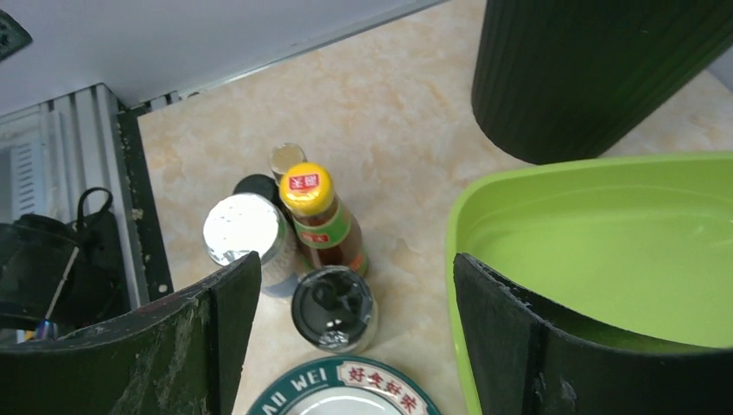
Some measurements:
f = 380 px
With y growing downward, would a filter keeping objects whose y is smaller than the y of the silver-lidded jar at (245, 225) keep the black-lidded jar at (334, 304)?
no

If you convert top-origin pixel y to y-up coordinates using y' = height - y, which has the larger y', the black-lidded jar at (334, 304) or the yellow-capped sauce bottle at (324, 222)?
the yellow-capped sauce bottle

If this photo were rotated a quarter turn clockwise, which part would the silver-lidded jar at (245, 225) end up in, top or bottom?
top

